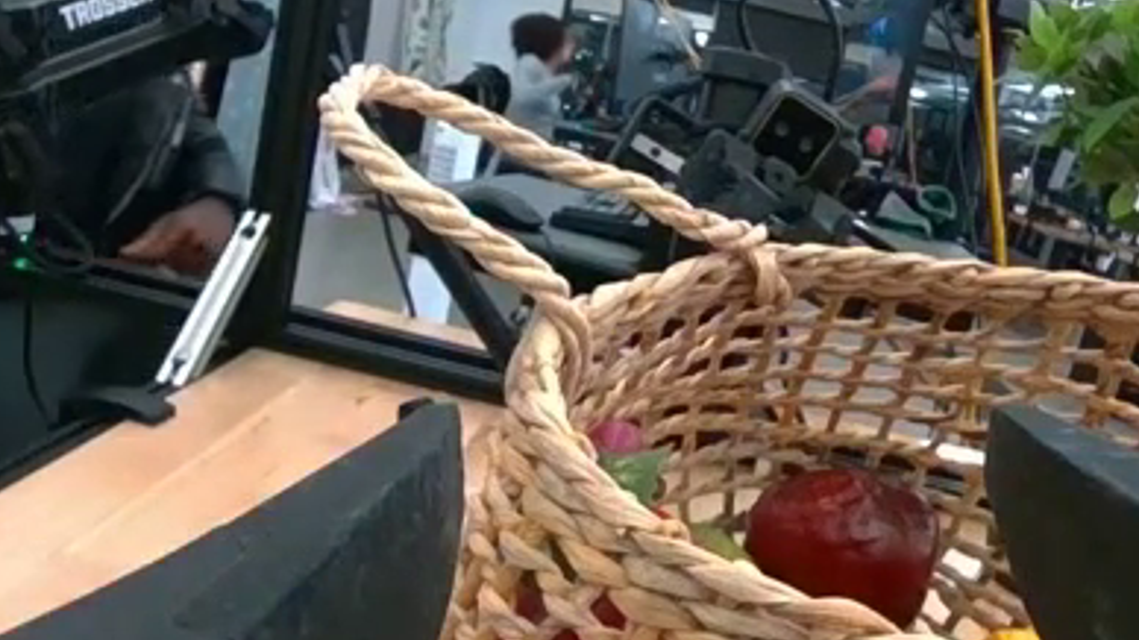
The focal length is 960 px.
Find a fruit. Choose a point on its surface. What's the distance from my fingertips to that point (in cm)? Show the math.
Where the fingertips would meet: pixel (746, 438), depth ≈ 10.9 cm
Fruit: pixel (843, 529), depth ≈ 42.3 cm
Forward = object depth - fingertip depth = 42.3 - 10.9 = 31.4 cm
Right of the fingertips ≈ 7.4 cm
Down from the fingertips ≈ 9.4 cm
Distance = sqrt(forward^2 + right^2 + down^2) = sqrt(31.4^2 + 7.4^2 + 9.4^2) = 33.6 cm
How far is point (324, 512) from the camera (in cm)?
7.6
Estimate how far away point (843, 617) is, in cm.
18.3
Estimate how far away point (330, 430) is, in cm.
63.1
